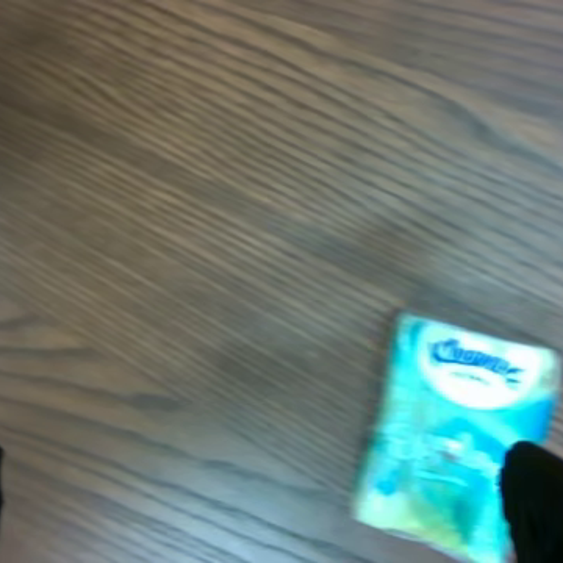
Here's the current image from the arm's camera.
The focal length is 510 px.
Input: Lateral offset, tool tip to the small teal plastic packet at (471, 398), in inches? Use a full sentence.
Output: To line the gripper up with the small teal plastic packet at (471, 398), it needs to move 2.7 in right.
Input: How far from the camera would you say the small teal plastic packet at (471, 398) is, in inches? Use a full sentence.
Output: The small teal plastic packet at (471, 398) lies at roughly 6.6 in from the camera.
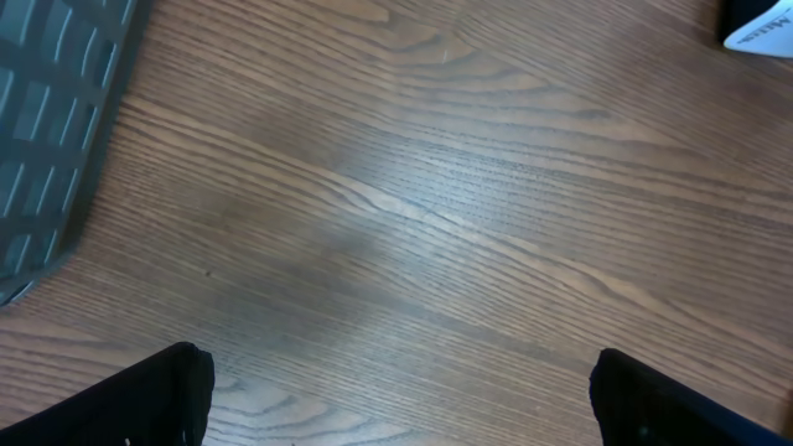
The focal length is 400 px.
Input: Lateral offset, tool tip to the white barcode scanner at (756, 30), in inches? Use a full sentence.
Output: To line the gripper up with the white barcode scanner at (756, 30), it needs to move 10.4 in right.
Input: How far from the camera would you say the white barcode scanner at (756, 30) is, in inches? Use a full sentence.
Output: The white barcode scanner at (756, 30) lies at roughly 11.6 in from the camera.
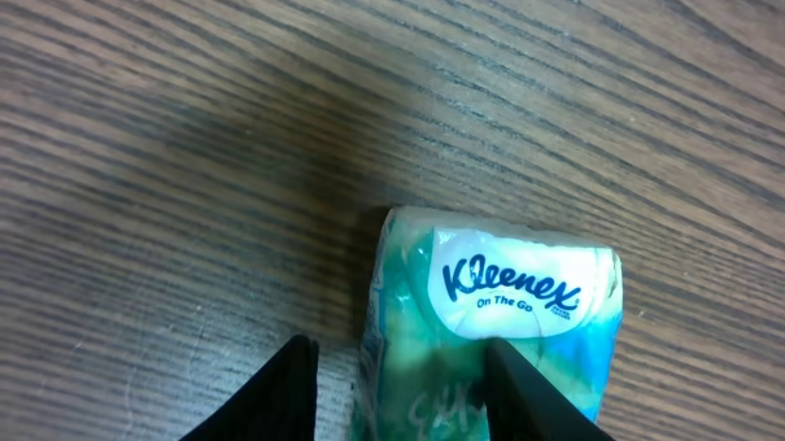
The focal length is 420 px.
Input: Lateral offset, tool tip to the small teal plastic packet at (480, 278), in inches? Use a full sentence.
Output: To line the gripper up with the small teal plastic packet at (480, 278), it needs to move 0.6 in right.
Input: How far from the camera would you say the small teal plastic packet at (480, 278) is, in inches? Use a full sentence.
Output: The small teal plastic packet at (480, 278) lies at roughly 3.3 in from the camera.
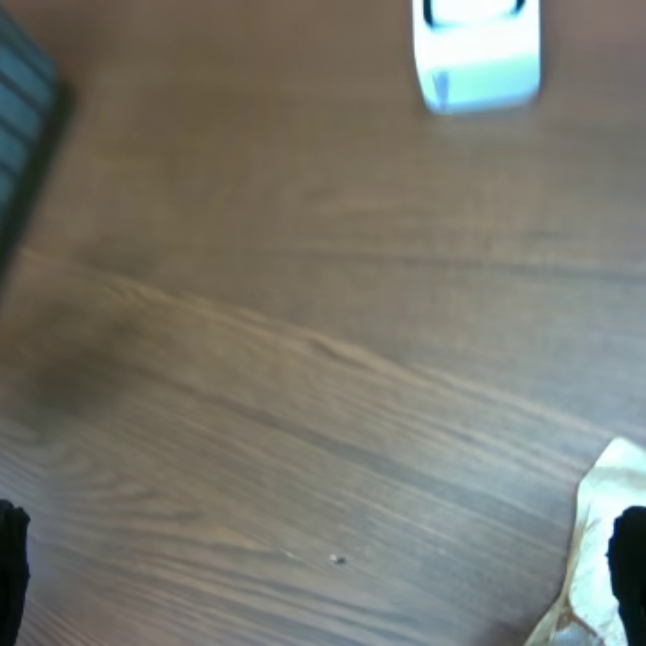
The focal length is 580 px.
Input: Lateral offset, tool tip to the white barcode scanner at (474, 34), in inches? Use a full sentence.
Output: To line the gripper up with the white barcode scanner at (474, 34), it needs to move 3.8 in right.
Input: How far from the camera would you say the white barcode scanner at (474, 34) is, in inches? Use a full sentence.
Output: The white barcode scanner at (474, 34) lies at roughly 16.0 in from the camera.
